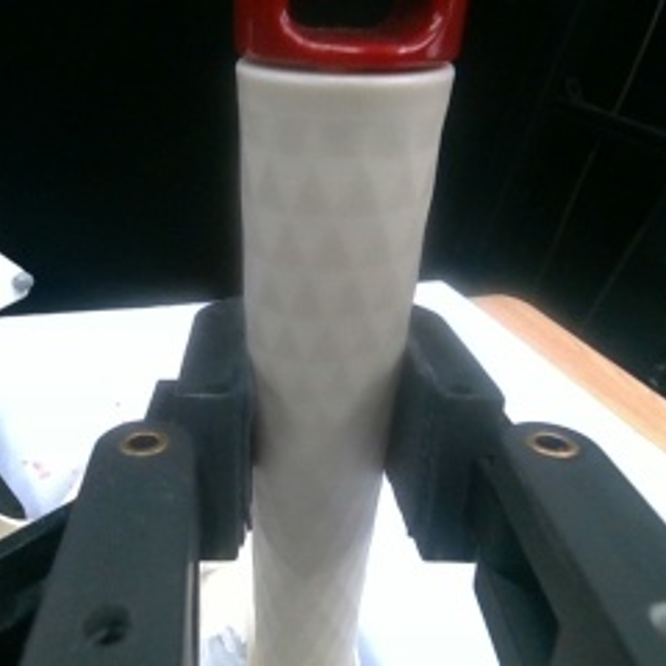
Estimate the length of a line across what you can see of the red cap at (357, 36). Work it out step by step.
True size: about 2.4 cm
Edges: (237, 36), (459, 36)
Size in the image = 459 - 237 = 222 px
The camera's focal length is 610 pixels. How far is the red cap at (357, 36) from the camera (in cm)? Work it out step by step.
Depth = focal length * true size / size in the image = 610 * 2.4 / 222 = 6.6 cm
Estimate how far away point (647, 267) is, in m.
1.23
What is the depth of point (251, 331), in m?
0.09
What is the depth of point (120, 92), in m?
0.52
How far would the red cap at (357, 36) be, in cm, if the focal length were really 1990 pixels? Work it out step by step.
Depth = focal length * true size / size in the image = 1990 * 2.4 / 222 = 21.5 cm
